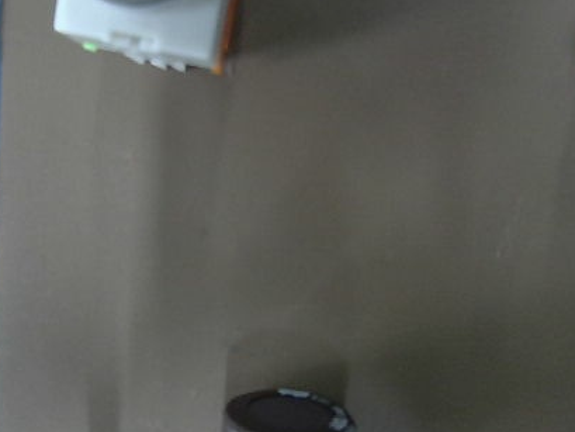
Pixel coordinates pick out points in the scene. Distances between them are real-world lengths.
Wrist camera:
How far does the spot at pixel (499,365) sit from the spot at pixel (453,318)?
16 millimeters.
Need depth of the spot at pixel (453,318) from the camera.
161 millimeters.
What's the as-the-crow-flies distance from the spot at pixel (121,120) to the spot at pixel (279,284)?
55 millimeters.
Camera distance of the spot at pixel (499,365)?
162 millimeters.
